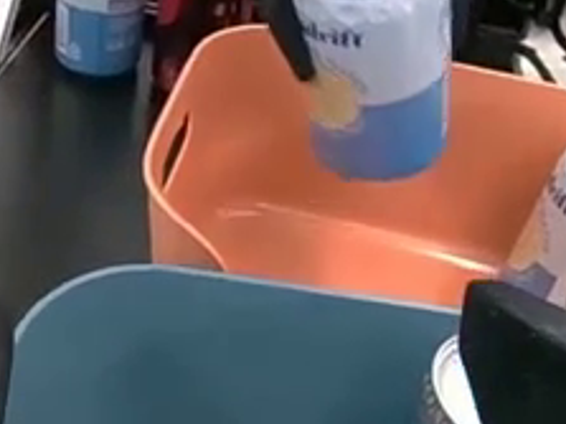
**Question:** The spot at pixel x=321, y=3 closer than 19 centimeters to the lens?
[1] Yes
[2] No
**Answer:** 2

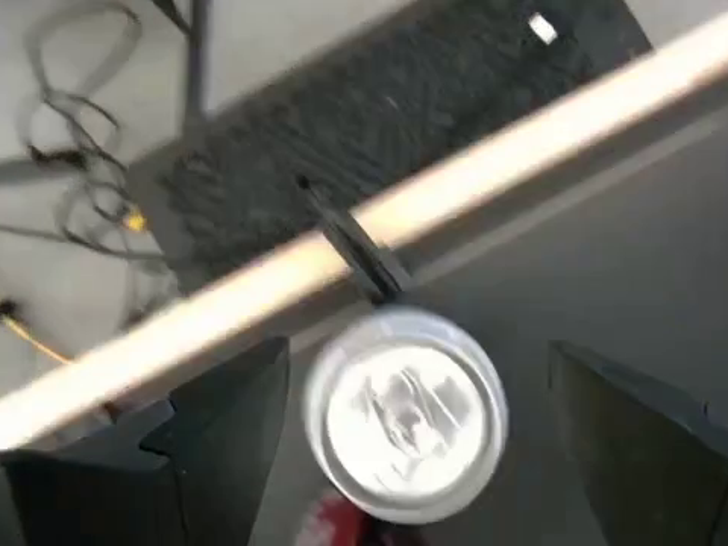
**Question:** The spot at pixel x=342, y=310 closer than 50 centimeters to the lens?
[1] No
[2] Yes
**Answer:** 2

